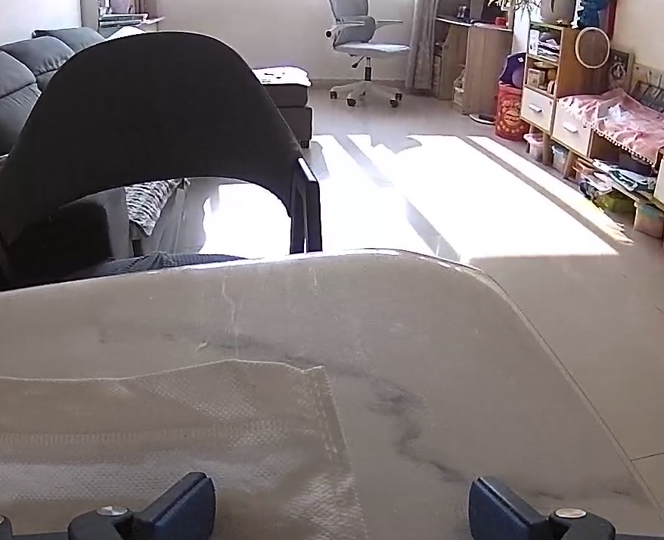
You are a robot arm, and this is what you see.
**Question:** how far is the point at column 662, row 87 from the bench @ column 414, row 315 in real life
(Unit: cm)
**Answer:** 270.9 centimetres

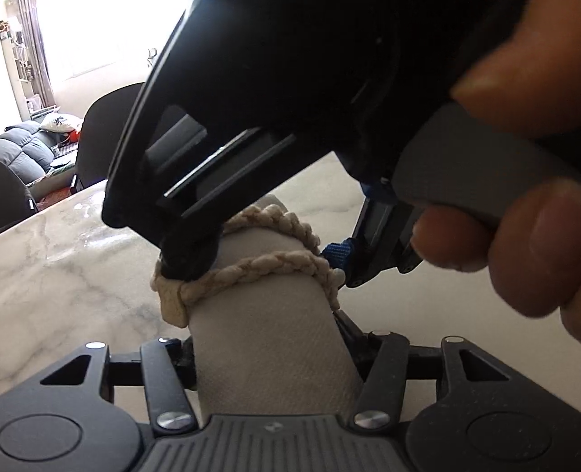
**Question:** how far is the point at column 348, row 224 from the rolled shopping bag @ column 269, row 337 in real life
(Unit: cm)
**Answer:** 16.7 centimetres

